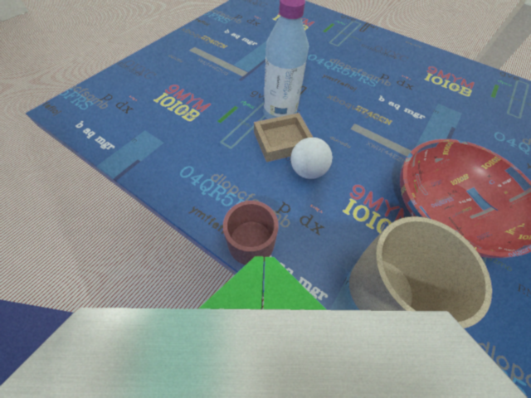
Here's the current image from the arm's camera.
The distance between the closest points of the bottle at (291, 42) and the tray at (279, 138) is 5 millimeters.
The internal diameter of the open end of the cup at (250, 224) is 50 millimeters.
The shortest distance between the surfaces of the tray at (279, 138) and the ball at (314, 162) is 5 millimeters.
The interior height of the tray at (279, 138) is 14 millimeters.
